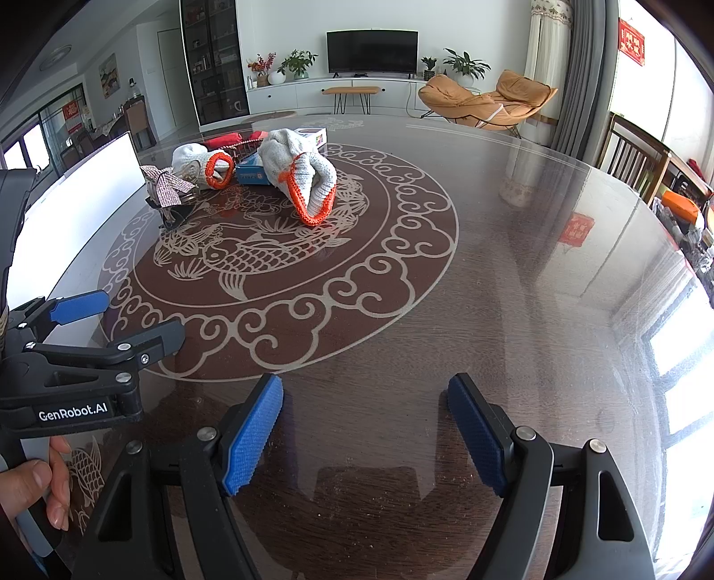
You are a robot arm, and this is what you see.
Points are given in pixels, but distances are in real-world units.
[INFO] point-to-point distance pixel x=225, y=435–pixel x=160, y=138: 496.2 centimetres
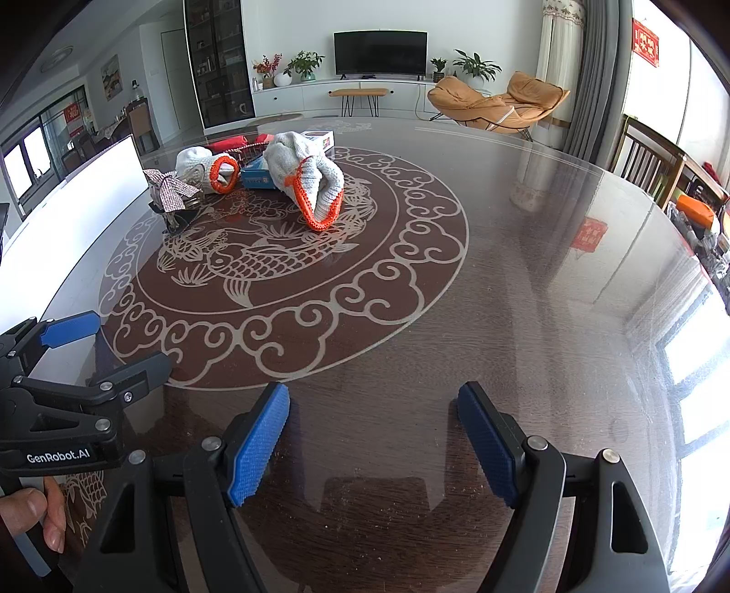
[INFO] point-to-point distance pixel x=433, y=440–pixel x=182, y=293: 18.1 centimetres
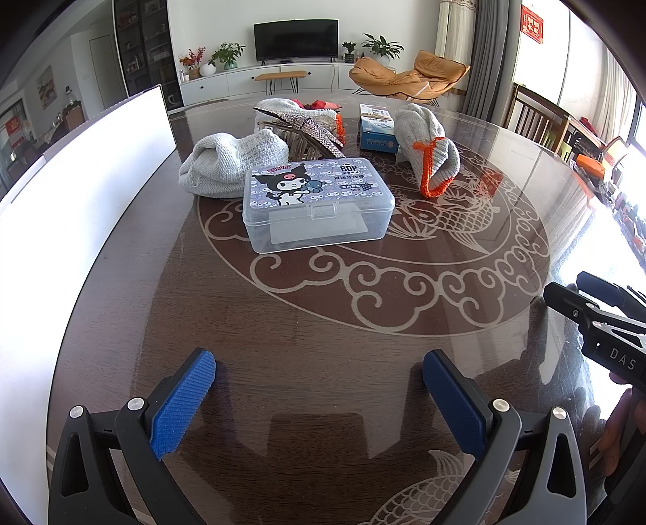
[INFO] point-to-point distance pixel x=267, y=140–pixel x=208, y=215: 7.4 centimetres
